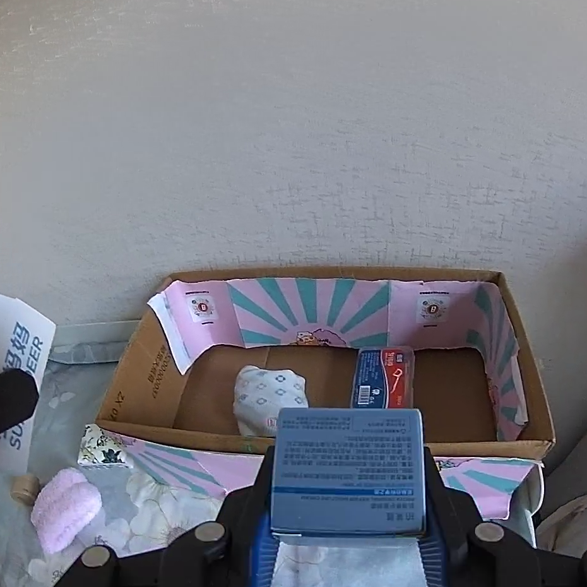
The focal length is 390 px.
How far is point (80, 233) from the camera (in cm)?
32.2
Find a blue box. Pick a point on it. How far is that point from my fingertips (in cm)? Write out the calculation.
Where the fingertips would meet: pixel (344, 456), depth ≈ 12.9 cm
Blue box: pixel (348, 466), depth ≈ 9.7 cm
Ahead = object depth - fingertip depth = 9.7 - 12.9 = -3.2 cm
Right of the fingertips ≈ 0.1 cm
Down from the fingertips ≈ -0.6 cm
Distance = √(ahead² + right² + down²) = √((-3.2)² + 0.1² + (-0.6)²) = 3.3 cm
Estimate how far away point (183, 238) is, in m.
0.327
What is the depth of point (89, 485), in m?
0.282
